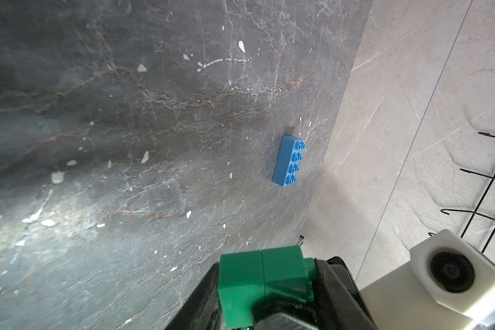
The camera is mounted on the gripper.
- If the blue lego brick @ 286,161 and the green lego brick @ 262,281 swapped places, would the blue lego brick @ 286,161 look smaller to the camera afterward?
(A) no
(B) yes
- A
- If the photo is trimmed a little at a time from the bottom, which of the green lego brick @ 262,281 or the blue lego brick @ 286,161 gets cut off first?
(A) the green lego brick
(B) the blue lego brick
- A
